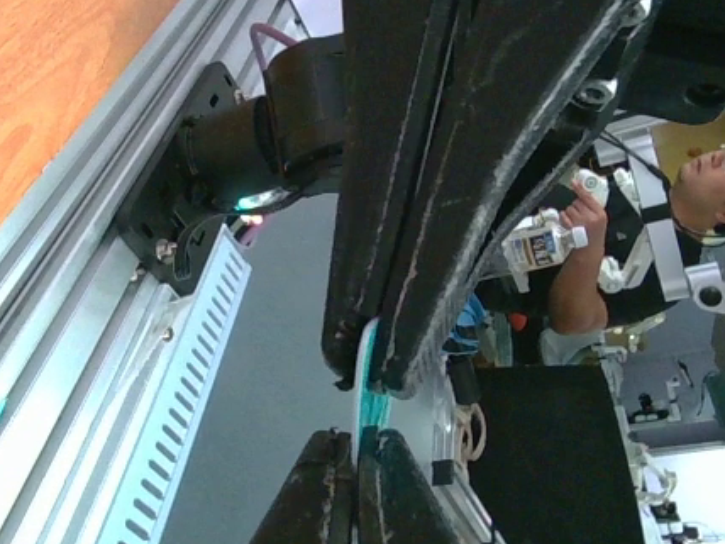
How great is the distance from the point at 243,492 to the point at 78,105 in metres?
0.260

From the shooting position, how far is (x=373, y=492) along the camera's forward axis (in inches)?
2.91

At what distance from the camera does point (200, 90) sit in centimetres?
46.9

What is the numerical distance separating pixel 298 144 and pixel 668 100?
26.9 centimetres

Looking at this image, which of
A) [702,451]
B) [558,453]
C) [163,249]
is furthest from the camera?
[702,451]

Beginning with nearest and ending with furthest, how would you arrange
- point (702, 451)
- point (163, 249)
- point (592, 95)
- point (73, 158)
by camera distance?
1. point (592, 95)
2. point (73, 158)
3. point (163, 249)
4. point (702, 451)

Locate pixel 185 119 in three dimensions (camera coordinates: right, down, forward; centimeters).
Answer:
(-12.0, -10.3, 44.0)

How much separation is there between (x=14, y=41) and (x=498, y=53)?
0.337 meters

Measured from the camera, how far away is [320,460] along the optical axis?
0.082 metres

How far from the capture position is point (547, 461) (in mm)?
1332

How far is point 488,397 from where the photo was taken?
1.458 meters

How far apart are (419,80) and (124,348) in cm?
32.0

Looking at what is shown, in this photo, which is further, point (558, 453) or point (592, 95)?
point (558, 453)

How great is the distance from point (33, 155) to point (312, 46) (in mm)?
163

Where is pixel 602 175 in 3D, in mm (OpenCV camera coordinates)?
(286, -116, 789)

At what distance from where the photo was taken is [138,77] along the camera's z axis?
1.412 feet

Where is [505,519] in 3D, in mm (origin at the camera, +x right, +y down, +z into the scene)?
(267, 461, 1275)

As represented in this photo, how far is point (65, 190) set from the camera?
349mm

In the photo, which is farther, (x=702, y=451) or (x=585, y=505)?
(x=702, y=451)

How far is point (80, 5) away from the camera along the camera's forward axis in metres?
0.387

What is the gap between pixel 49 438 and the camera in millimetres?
309

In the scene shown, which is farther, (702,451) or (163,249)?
(702,451)
